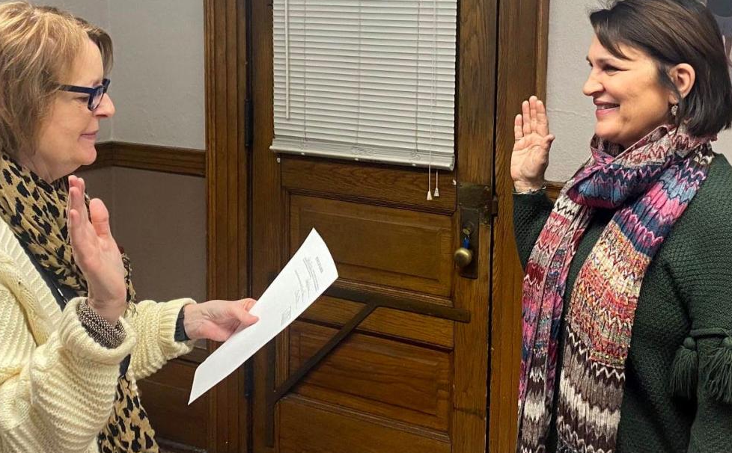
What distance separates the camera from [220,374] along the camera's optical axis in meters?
1.58

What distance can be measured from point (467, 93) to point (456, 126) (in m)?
0.10

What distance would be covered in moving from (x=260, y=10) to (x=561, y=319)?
68.8 inches

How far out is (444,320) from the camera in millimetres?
3038

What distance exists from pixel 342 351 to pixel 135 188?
962mm

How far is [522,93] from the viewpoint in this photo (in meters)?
2.78

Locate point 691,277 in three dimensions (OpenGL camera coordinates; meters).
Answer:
(0.50, -0.08, -1.56)

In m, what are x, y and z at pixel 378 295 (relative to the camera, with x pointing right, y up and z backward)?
(0.04, -0.21, -3.14)

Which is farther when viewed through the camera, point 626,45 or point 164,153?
point 164,153

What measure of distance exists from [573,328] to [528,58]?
1.19m

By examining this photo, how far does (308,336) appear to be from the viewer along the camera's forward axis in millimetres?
3311

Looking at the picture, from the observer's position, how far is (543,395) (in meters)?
1.81

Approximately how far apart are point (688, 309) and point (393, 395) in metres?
1.69

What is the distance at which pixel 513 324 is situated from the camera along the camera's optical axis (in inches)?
114

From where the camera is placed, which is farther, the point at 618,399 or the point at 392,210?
the point at 392,210

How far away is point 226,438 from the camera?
3.47m

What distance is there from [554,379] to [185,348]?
67 cm

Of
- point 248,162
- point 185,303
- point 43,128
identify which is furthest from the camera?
point 248,162

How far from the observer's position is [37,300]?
4.78ft

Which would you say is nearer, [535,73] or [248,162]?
[535,73]

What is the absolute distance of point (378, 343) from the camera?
317cm

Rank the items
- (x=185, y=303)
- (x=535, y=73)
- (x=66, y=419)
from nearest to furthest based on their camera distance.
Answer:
(x=66, y=419) < (x=185, y=303) < (x=535, y=73)

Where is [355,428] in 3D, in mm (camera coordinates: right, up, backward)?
(-35, -648, -3248)
